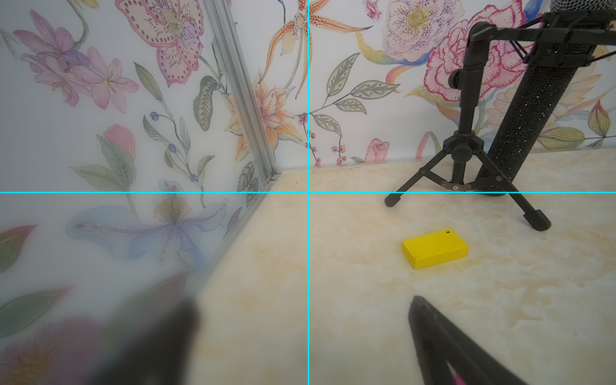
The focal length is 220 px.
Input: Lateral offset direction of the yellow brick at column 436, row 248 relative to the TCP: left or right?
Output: Right for the yellow brick at column 436, row 248.
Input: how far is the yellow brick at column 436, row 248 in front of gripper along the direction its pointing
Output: About 12.3 centimeters.
